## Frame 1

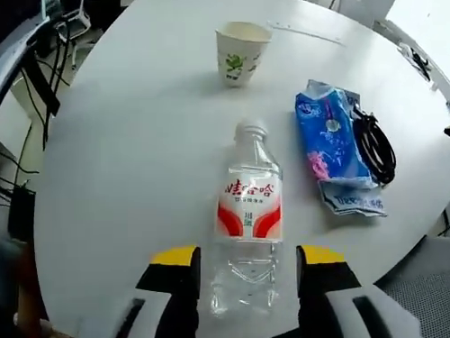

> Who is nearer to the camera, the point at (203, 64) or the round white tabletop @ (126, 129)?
the round white tabletop @ (126, 129)
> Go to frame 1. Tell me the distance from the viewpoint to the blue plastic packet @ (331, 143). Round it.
about 20 cm
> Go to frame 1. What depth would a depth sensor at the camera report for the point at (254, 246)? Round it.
about 12 cm
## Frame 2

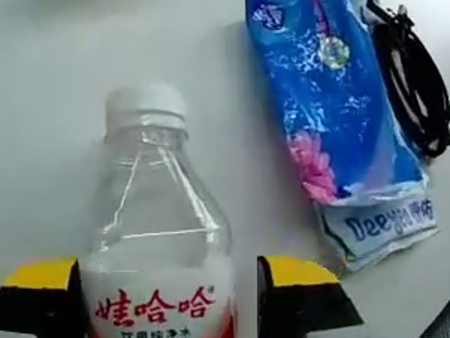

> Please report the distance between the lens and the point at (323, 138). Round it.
about 15 cm
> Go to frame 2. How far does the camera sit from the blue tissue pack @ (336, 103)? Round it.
about 16 cm
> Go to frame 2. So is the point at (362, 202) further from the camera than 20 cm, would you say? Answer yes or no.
no
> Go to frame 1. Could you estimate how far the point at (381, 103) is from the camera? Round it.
about 31 cm
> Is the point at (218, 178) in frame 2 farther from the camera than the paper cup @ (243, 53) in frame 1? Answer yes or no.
no
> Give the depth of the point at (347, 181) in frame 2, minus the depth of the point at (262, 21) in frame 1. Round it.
-25 cm
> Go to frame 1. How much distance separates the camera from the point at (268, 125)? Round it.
about 23 cm
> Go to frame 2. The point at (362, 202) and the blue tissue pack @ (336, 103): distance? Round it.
about 6 cm
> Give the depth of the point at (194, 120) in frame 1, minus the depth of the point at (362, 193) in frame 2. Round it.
8 cm
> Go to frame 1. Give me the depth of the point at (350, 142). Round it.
about 19 cm
